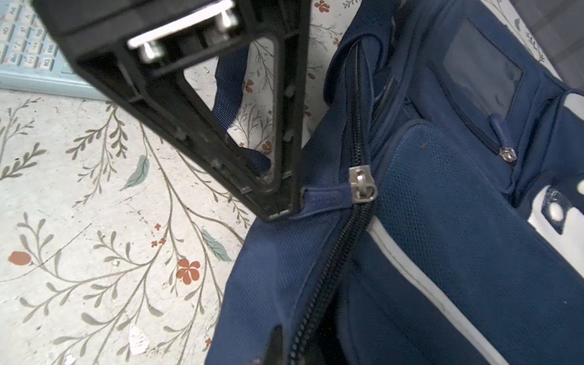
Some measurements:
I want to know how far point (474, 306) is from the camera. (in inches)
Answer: 5.8
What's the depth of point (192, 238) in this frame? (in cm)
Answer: 19.5
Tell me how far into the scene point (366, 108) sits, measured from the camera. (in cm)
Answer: 15.1
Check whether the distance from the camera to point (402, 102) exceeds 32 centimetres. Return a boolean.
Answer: False
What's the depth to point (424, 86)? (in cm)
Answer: 20.8
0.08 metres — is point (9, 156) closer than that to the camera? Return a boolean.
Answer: False
